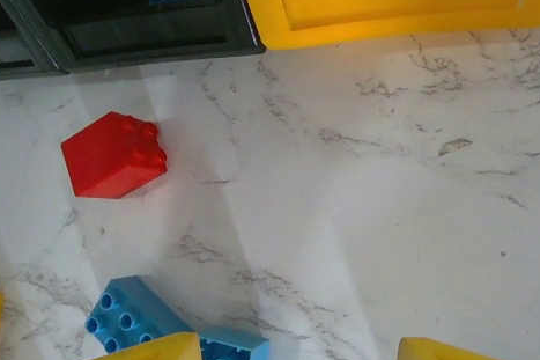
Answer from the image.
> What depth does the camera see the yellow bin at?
176 mm
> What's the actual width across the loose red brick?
49 mm
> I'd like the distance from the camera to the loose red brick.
231 mm
